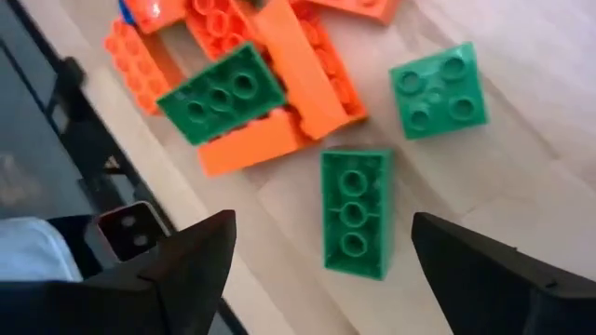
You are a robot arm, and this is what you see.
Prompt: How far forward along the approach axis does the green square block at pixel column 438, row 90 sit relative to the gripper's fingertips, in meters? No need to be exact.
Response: Estimated 0.03 meters.

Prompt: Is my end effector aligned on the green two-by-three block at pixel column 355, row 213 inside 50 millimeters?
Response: yep

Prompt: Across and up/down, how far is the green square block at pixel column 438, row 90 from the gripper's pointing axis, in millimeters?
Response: Shift 46 millimeters right and 42 millimeters up.

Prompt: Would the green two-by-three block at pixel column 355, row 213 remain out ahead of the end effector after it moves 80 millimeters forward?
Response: nope

